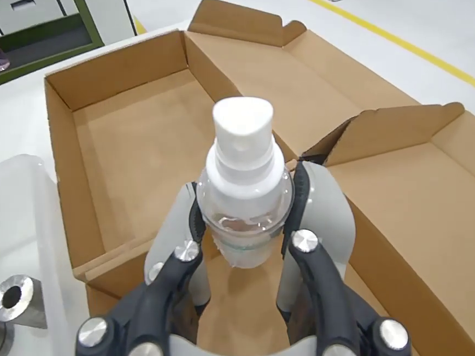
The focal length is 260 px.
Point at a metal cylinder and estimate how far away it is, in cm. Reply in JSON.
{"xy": [16, 302], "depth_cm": 21.4}
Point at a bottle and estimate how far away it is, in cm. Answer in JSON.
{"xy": [245, 183], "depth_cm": 8.7}
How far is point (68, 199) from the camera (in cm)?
25.1
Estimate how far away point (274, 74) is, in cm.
37.7
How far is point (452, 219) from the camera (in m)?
0.234
